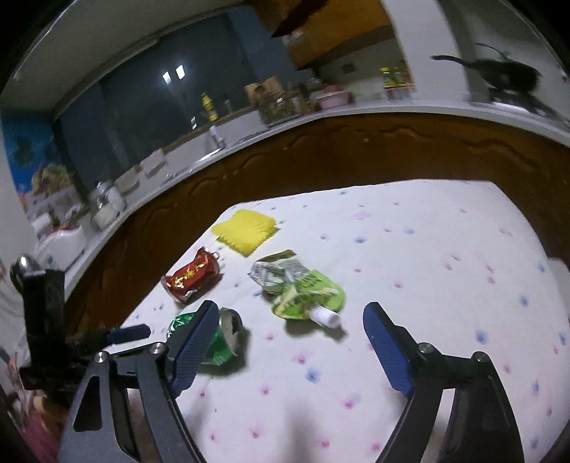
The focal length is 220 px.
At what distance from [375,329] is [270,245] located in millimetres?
286

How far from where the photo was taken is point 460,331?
0.470 ft

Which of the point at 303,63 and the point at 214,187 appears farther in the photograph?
the point at 303,63

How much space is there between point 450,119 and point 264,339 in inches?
34.15

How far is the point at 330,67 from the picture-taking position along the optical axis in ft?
5.00

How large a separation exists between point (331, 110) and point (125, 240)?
1.60 meters

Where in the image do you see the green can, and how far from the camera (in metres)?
(228, 335), 0.202 metres

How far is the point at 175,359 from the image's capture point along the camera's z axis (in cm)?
6.9

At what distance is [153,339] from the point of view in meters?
0.27

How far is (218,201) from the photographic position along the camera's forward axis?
128.0 centimetres

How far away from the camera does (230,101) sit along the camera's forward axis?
1534mm

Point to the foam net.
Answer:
(246, 230)

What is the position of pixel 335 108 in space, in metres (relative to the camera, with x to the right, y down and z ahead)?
(0.357, -1.048, 1.426)

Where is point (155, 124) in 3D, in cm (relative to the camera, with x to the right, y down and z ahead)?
(-114.6, -103.5, 141.8)

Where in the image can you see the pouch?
(303, 285)

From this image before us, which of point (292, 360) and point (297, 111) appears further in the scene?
point (297, 111)

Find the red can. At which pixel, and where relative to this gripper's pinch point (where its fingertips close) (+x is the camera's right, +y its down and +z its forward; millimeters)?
(192, 278), offset (-151, 16, 186)

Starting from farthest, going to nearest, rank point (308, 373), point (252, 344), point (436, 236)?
point (436, 236) → point (252, 344) → point (308, 373)

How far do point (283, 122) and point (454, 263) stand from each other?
5.450 ft

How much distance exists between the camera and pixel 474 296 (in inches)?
6.29

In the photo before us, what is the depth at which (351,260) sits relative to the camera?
10.87 inches
